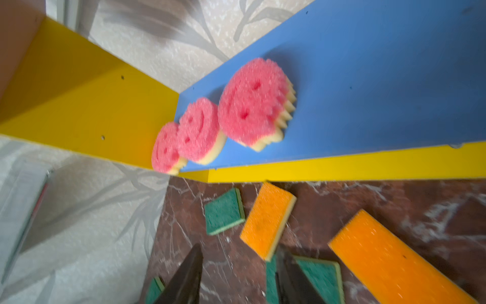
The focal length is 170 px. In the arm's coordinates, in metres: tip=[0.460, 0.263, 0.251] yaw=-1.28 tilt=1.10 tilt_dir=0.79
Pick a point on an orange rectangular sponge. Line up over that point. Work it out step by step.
Orange rectangular sponge: pixel (399, 277)
Where the gripper would land: (342, 241)
Offset right in the picture ~ 0.051 m
Offset up in the picture ~ -0.034 m
Picture right, in the arm's axes = (cos(yaw), sin(yaw)) = (cos(-1.28), sin(-1.28)) = (0.287, -0.958)
Picture up, in the arm's axes = (-sin(yaw), cos(yaw)) = (0.958, 0.287)
Move = offset right * picture right + offset up * picture up = 0.051 * (0.287, -0.958) + (-0.034) * (0.958, 0.287) = (-0.018, -0.059) m
Goal = tip + move = (0.460, 0.263) + (-0.018, -0.059) = (0.442, 0.204) m
Distance to move = sqrt((-0.018)**2 + (-0.059)**2) = 0.062 m
Lined up before the move (within 0.02 m)? 0.062 >= 0.02, so no
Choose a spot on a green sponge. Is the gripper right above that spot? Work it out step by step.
Green sponge: pixel (225, 213)
Where the gripper would land: (342, 241)
Offset right in the picture ~ -0.238 m
Offset up in the picture ~ 0.055 m
Picture right, in the arm's axes = (cos(yaw), sin(yaw)) = (cos(-1.28), sin(-1.28)) = (0.287, -0.958)
Picture up, in the arm's axes = (-sin(yaw), cos(yaw)) = (0.958, 0.287)
Move = offset right * picture right + offset up * picture up = -0.238 * (0.287, -0.958) + 0.055 * (0.958, 0.287) = (-0.016, 0.244) m
Goal = tip + move = (0.460, 0.263) + (-0.016, 0.244) = (0.444, 0.507) m
Distance to move = sqrt((-0.016)**2 + 0.244**2) = 0.245 m
Lined up (within 0.02 m)? 0.245 >= 0.02, so no
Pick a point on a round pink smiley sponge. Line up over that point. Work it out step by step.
Round pink smiley sponge: pixel (201, 139)
Where the gripper would land: (342, 241)
Offset right in the picture ~ -0.120 m
Offset up in the picture ~ 0.131 m
Picture right, in the arm's axes = (cos(yaw), sin(yaw)) = (cos(-1.28), sin(-1.28)) = (0.287, -0.958)
Picture up, in the arm's axes = (-sin(yaw), cos(yaw)) = (0.958, 0.287)
Move = offset right * picture right + offset up * picture up = -0.120 * (0.287, -0.958) + 0.131 * (0.958, 0.287) = (0.091, 0.153) m
Goal = tip + move = (0.460, 0.263) + (0.091, 0.153) = (0.551, 0.416) m
Distance to move = sqrt(0.091**2 + 0.153**2) = 0.178 m
Lined up before the move (within 0.02 m)? 0.178 >= 0.02, so no
